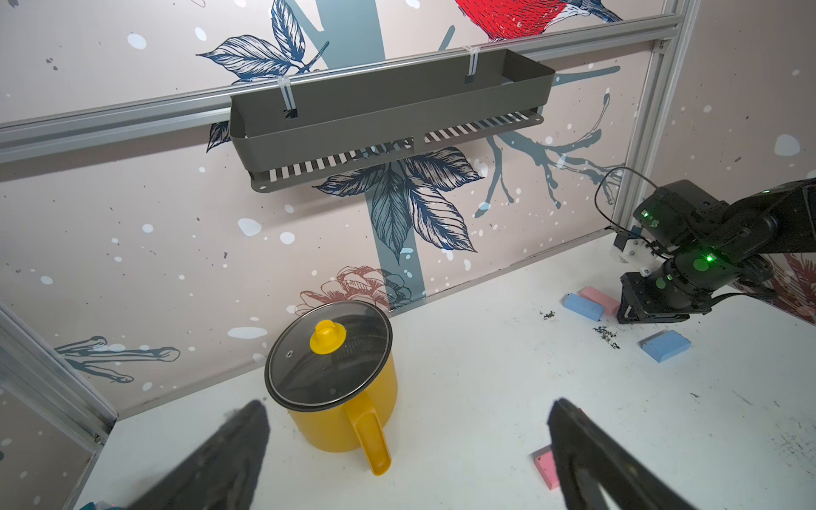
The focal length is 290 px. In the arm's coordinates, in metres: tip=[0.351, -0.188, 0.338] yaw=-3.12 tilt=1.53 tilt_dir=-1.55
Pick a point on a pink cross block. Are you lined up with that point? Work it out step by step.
Pink cross block: pixel (542, 459)
Going straight down, the gripper lands: below the picture
Gap right in the picture ≈ 0.128 m
Gap up in the picture ≈ 0.127 m
Picture right, in the arm's axes = (cos(yaw), sin(yaw)) = (cos(-3.12), sin(-3.12)) = (-1.000, -0.022)
Picture up, in the arm's axes = (-sin(yaw), cos(yaw)) = (0.022, -1.000)
Move = gap right × picture right + gap up × picture up = 0.128 × (-1.000, -0.022) + 0.127 × (0.022, -1.000) = (-0.125, -0.130) m
New position = tip + move = (0.351, -0.188) + (-0.125, -0.130) = (0.226, -0.318) m
Distance to move = √((-0.125)² + (-0.130)²) = 0.180 m
Lined up (within 0.02 m)? 0.180 ≥ 0.02, so no
